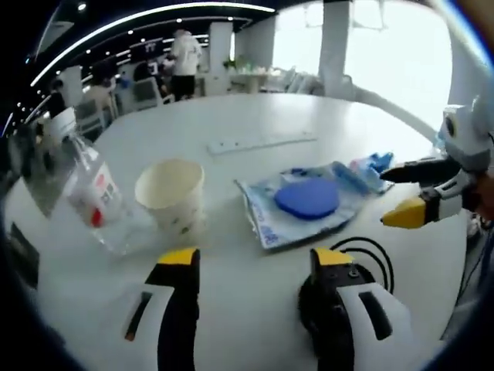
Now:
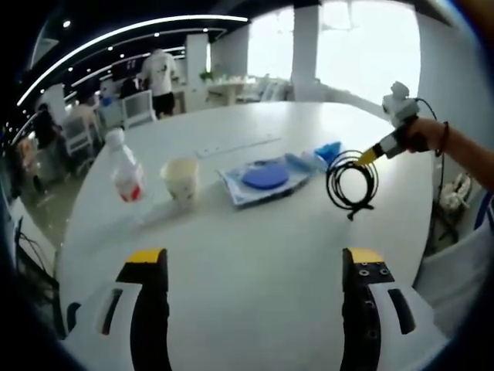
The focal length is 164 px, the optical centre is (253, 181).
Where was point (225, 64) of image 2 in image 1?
[249, 54]
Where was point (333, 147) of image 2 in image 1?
[385, 159]
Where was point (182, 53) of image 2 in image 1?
[205, 41]
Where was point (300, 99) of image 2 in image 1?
[330, 95]
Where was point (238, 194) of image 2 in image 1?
[269, 226]
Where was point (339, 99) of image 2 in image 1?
[367, 100]
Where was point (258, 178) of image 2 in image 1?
[300, 200]
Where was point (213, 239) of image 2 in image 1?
[223, 307]
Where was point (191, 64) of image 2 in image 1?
[214, 52]
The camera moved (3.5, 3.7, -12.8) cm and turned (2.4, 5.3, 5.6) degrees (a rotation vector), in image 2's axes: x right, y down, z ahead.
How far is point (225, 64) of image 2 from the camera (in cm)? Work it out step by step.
In image 1: (249, 54)
Lens distortion: too large to triangulate
Estimated depth ~ 446.3 cm
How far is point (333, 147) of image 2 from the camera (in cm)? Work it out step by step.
In image 1: (385, 159)
Lens distortion: too large to triangulate
Estimated depth ~ 43.8 cm
